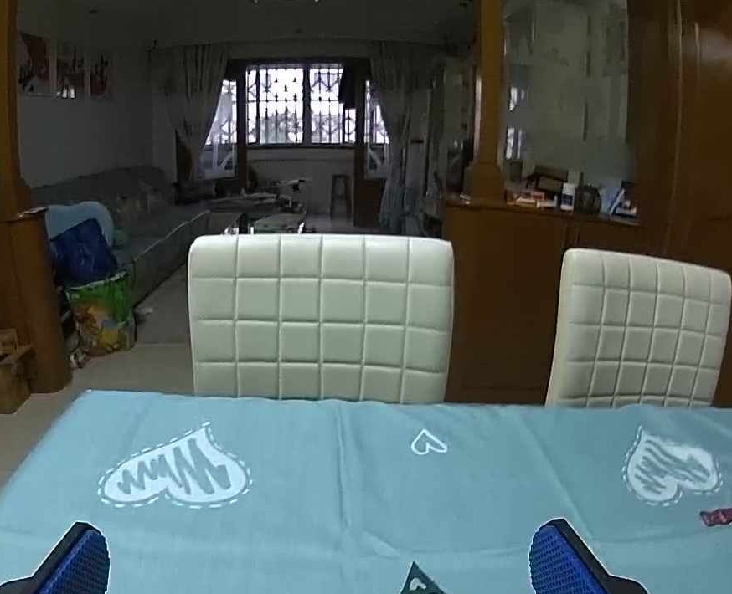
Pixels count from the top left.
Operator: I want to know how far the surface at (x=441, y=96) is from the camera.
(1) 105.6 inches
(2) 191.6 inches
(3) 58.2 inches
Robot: 2
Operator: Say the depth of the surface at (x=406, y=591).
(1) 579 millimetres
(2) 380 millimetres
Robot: 2
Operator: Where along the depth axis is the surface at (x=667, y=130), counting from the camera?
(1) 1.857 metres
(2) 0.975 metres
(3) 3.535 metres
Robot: 1
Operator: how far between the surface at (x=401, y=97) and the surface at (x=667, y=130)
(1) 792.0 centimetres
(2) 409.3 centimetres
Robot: 2
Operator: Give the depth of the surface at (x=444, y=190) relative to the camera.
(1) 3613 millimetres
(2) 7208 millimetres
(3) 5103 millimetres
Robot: 3
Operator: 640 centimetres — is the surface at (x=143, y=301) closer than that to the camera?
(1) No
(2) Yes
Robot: 2
